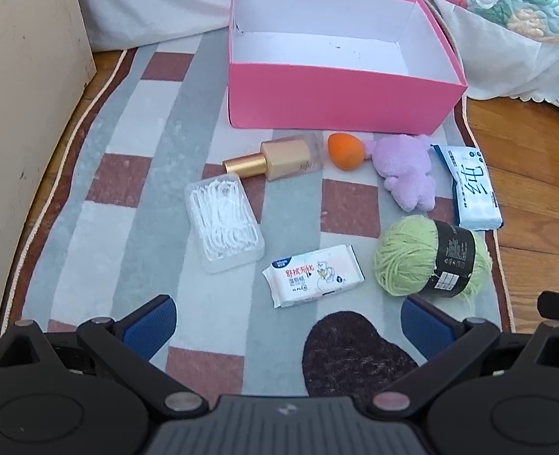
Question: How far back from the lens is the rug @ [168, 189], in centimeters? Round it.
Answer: about 38 cm

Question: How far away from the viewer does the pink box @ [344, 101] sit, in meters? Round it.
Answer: about 0.39 m

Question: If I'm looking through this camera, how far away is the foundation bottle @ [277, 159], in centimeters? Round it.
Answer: about 38 cm

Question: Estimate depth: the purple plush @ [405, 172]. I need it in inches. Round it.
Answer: about 16 in

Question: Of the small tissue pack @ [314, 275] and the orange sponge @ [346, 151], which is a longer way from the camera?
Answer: the orange sponge

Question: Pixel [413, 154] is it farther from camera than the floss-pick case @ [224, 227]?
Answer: yes

